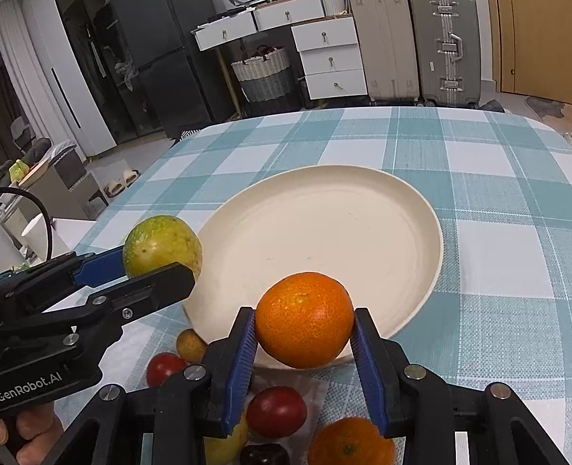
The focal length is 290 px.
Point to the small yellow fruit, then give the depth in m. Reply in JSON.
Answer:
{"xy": [191, 343], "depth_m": 0.175}

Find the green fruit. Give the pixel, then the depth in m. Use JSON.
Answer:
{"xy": [163, 244], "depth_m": 0.141}

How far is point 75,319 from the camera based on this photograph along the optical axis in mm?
91

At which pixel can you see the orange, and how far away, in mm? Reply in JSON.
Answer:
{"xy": [303, 319], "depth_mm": 101}

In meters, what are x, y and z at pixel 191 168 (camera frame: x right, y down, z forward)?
(-0.150, -0.102, 0.443)

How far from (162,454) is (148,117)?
353.0 cm

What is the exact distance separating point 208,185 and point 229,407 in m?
0.343

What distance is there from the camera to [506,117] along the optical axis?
34.0cm

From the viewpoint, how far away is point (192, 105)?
7.775 feet

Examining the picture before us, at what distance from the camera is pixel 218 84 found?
2.326 metres

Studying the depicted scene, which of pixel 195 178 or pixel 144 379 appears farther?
pixel 195 178

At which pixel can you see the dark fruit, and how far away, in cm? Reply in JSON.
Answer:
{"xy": [264, 464], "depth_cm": 10.8}

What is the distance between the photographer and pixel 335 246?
0.232 m

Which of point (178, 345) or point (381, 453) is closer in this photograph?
point (381, 453)

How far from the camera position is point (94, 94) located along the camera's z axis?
2.806 m

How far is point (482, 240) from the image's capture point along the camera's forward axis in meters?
0.197

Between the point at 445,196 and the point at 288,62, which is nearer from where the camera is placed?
the point at 445,196

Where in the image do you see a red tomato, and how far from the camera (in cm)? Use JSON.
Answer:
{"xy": [277, 412], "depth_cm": 12.7}

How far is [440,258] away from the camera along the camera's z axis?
16.4 centimetres

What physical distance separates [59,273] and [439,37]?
1.947m

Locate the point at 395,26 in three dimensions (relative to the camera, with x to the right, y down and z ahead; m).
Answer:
(0.638, -1.261, 1.361)

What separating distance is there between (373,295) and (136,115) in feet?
11.921
